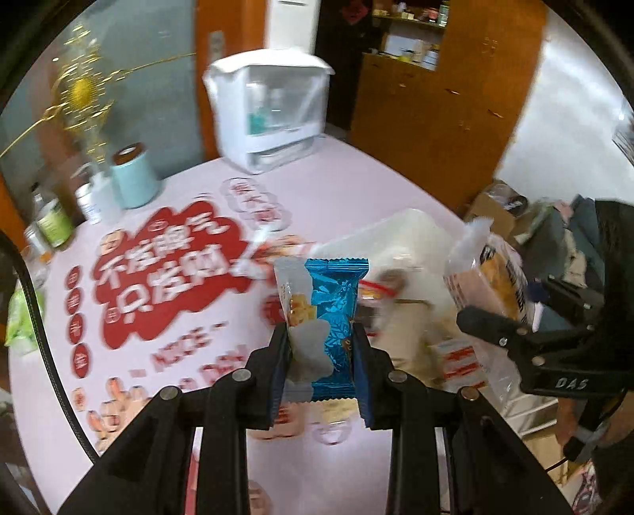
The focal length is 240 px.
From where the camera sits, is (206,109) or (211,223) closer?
(211,223)

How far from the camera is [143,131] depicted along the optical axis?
444 millimetres

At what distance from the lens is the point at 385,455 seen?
0.236 metres

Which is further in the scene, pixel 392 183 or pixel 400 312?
pixel 392 183

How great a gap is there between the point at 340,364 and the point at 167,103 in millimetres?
696

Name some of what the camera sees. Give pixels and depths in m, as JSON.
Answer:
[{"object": "blue snack packet", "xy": [337, 317], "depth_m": 0.114}, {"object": "pink worktop", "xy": [337, 186], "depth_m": 0.571}]

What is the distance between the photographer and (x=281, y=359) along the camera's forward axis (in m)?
0.094

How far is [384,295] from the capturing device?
0.354 metres

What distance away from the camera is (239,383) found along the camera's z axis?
0.075 metres

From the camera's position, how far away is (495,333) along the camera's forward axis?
132mm

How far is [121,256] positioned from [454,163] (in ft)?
6.638

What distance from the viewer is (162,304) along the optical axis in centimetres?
33.5

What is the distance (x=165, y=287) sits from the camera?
0.355 metres

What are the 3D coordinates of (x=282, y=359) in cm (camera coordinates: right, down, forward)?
(-1.4, 3.7, 9.5)

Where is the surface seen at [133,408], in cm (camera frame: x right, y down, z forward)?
(-25.4, 19.6, 22.7)

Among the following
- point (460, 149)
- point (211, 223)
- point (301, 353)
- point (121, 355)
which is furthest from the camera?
point (460, 149)

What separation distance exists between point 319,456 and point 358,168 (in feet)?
2.195

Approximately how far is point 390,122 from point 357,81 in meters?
0.968
